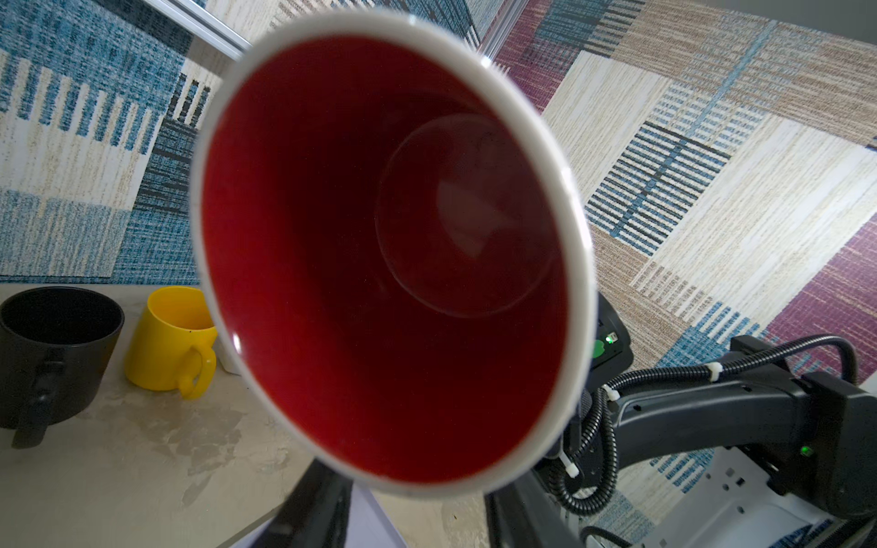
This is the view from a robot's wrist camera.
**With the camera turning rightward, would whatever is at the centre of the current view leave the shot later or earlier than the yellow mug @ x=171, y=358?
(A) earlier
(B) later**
B

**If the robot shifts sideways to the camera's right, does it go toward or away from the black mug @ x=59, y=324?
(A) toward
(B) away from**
B

